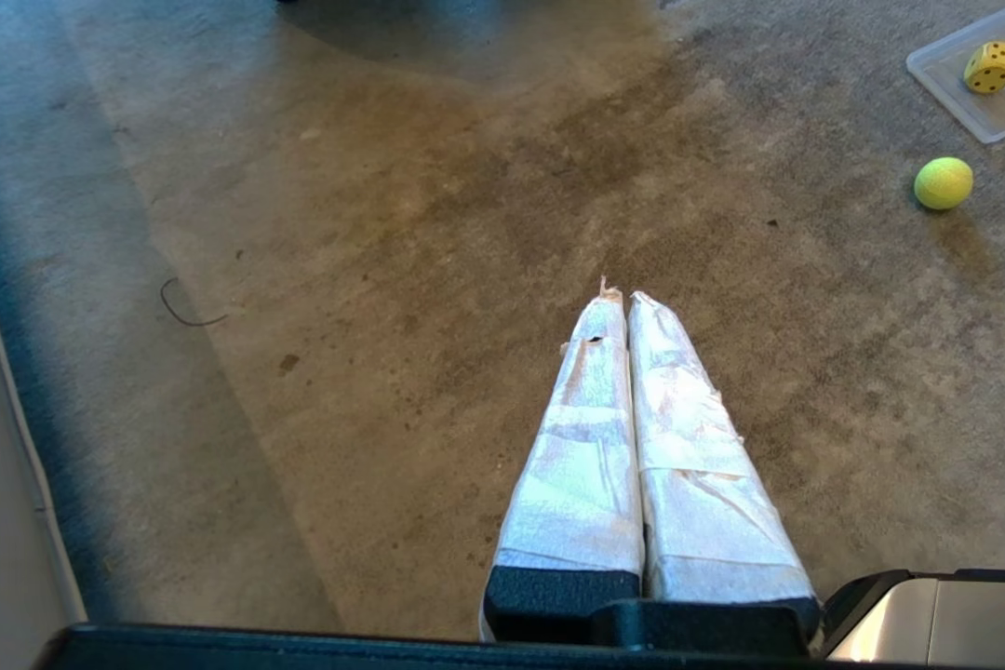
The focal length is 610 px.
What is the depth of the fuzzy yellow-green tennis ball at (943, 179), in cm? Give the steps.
Real size: about 6.4 cm
Endpoints: (943, 157), (943, 208)
Apparent size = 208 - 157 = 51 px
Depth = focal length * real size / apparent size = 610 * 6.4 / 51 = 76.5 cm
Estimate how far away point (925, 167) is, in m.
0.78
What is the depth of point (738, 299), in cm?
75.4
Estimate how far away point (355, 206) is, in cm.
80.4
